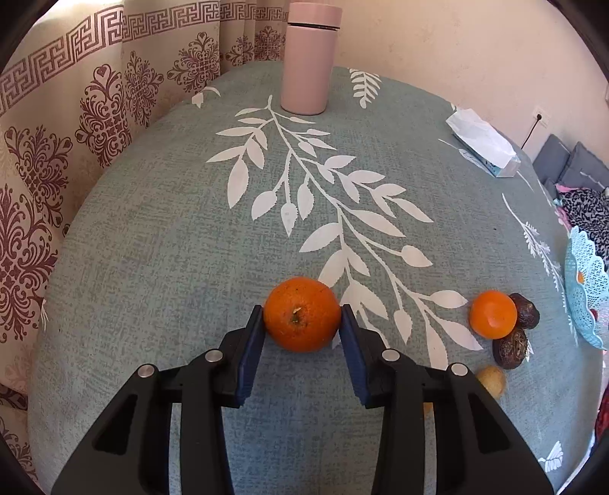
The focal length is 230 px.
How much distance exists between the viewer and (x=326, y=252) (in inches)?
6.31

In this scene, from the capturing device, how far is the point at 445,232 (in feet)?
0.621

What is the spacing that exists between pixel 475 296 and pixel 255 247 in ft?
0.598

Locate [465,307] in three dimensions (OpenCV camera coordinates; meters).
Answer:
(0.129, 0.044, 0.149)

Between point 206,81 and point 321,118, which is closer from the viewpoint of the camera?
point 321,118

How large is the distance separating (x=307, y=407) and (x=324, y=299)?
0.061m

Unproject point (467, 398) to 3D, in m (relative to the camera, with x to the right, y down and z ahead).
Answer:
(0.052, 0.047, 0.049)

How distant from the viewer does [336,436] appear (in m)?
0.097

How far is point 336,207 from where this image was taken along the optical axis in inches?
7.17

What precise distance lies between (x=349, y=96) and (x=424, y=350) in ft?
1.242

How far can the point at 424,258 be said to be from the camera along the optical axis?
0.169m

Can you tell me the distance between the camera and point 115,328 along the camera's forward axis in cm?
10.0

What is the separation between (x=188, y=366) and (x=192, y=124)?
254 mm

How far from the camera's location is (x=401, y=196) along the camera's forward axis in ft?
0.665

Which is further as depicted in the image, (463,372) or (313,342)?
(313,342)

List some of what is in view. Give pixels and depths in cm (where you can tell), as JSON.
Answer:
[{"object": "small yellowish fruit", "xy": [492, 381]}, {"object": "orange", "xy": [303, 319], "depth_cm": 10.1}, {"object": "pink tumbler", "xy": [310, 57], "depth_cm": 20.7}, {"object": "patterned curtain", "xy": [57, 160]}]

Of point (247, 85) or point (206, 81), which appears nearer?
point (247, 85)

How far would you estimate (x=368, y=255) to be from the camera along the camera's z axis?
0.163 metres
